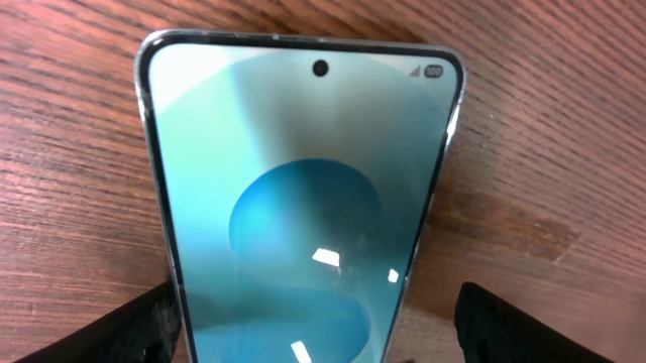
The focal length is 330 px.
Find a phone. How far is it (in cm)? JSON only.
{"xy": [299, 124], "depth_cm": 7.0}
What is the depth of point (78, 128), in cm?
6.8
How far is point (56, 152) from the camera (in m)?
0.069
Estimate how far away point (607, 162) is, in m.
0.115
